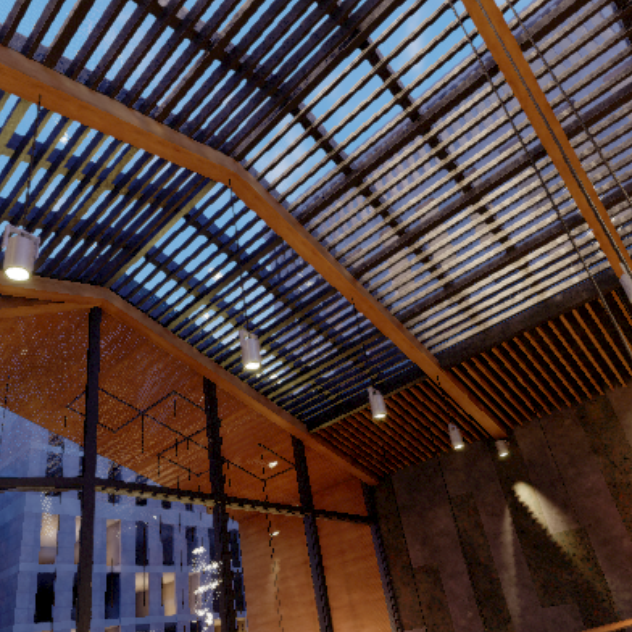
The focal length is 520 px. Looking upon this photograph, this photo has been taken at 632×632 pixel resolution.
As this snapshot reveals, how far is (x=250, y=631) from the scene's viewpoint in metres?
10.7

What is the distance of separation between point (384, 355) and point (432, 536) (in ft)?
11.9

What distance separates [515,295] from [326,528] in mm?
6113

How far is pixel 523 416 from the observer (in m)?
8.80

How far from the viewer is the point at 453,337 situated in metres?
7.93

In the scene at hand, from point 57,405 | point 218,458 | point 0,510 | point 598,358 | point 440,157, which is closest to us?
point 440,157

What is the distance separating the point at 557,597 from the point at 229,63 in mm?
8166

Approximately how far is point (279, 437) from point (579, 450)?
16.6 ft

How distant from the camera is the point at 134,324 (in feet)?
23.9

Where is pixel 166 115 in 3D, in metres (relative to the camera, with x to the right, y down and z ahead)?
(-1.39, -1.79, 5.01)

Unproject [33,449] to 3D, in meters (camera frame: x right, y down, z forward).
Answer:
(-16.75, 7.95, 28.78)

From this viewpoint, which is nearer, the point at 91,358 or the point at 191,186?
the point at 191,186

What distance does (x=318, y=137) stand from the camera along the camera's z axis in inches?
229

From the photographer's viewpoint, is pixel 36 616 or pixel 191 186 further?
pixel 36 616

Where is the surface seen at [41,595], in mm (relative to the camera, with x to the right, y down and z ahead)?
(-18616, 18948, 31507)

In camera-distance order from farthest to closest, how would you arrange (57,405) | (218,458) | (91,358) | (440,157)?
(57,405) → (218,458) → (91,358) → (440,157)

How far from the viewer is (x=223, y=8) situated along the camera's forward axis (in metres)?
4.40

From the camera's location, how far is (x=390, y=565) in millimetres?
9219

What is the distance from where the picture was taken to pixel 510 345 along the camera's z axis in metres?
7.79

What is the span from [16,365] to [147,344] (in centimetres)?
242

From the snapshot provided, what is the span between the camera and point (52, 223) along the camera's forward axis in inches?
224

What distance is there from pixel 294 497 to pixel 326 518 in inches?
103

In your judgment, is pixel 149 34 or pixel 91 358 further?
pixel 91 358
